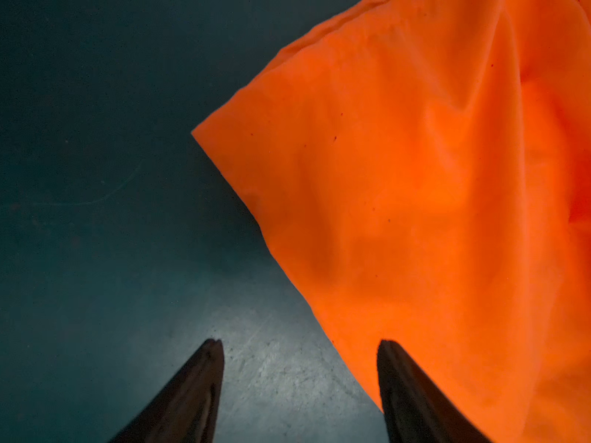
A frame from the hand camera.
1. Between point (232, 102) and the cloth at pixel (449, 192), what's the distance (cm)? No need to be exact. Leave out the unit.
14
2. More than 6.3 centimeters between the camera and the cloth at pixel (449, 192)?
Yes
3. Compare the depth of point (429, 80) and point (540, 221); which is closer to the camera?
point (429, 80)
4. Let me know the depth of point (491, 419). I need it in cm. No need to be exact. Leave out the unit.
16
